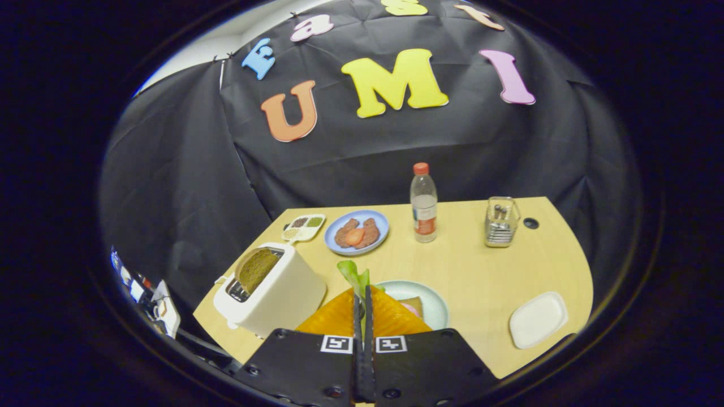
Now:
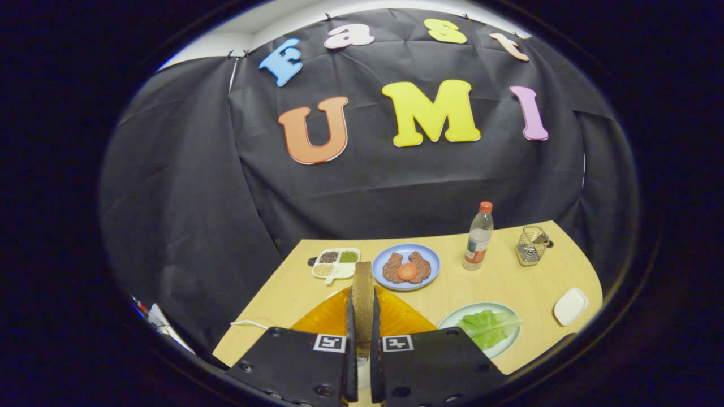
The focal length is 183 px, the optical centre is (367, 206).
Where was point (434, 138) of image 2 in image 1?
[397, 106]
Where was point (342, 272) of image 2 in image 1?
[305, 235]
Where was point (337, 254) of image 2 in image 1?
[306, 220]
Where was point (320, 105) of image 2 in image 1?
[292, 90]
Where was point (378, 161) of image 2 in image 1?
[345, 133]
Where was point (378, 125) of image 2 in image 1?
[342, 101]
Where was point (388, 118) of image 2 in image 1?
[351, 94]
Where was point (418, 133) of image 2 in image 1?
[379, 103]
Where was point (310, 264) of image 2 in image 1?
[283, 230]
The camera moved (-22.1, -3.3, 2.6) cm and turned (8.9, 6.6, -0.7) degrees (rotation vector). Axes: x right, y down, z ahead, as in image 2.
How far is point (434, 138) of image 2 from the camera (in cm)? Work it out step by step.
Same point in image 1: (397, 106)
Lens distortion: too large to triangulate
Depth ≈ 64.8 cm
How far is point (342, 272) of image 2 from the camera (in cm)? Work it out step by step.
Same point in image 1: (305, 235)
Lens distortion: too large to triangulate
Depth ≈ 54.6 cm
